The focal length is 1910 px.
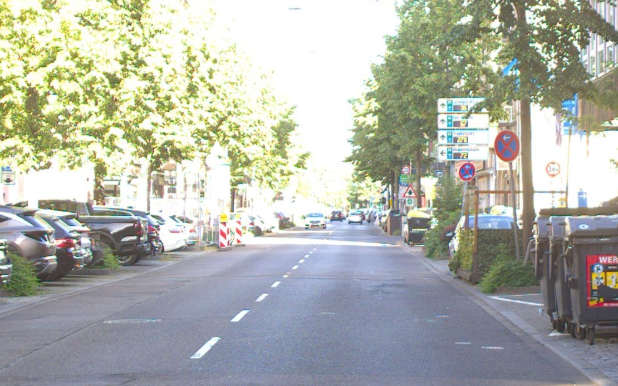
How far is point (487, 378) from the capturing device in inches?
696

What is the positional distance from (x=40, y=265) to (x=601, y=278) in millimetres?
15921

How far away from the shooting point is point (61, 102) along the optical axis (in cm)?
4965

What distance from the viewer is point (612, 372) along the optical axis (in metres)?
18.3

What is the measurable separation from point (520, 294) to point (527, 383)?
16015 mm

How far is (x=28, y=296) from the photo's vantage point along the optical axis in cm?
3320

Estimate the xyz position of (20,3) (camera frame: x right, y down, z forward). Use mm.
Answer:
(-6702, -4389, 44746)

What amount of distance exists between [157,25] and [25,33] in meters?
3.54

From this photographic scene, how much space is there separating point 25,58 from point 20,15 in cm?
107

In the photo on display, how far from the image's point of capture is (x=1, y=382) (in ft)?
57.4

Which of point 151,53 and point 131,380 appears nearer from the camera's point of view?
point 131,380

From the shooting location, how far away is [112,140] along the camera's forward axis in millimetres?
57657

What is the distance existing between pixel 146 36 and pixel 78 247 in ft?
29.7

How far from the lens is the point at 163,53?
46.4m

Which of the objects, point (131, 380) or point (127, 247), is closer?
point (131, 380)

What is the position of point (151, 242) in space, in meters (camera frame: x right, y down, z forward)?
(-4.04, 1.26, 49.06)

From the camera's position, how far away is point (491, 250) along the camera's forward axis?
38168 millimetres

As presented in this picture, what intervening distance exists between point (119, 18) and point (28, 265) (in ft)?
53.3

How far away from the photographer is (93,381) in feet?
56.7

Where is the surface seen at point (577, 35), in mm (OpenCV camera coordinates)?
(4759, -2785, 33804)
